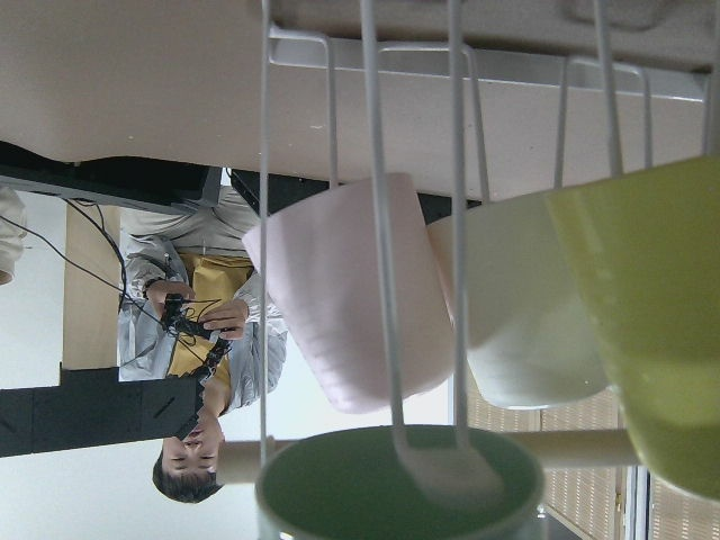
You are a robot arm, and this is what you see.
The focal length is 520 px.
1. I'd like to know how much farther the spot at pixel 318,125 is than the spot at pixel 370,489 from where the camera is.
Approx. 8.2 in.
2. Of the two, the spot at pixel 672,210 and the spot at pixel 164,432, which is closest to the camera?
The spot at pixel 672,210.
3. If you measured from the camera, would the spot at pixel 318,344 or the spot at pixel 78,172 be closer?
The spot at pixel 318,344.
